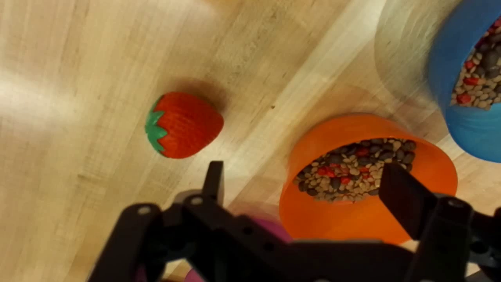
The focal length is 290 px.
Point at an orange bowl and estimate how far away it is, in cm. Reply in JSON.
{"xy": [332, 219], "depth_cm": 26.0}
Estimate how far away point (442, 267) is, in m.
0.074
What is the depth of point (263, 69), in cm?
19.6
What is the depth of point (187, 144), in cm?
18.1
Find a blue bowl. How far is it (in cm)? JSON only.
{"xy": [473, 131], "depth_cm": 19.3}
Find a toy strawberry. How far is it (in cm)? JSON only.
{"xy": [188, 125], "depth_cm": 17.8}
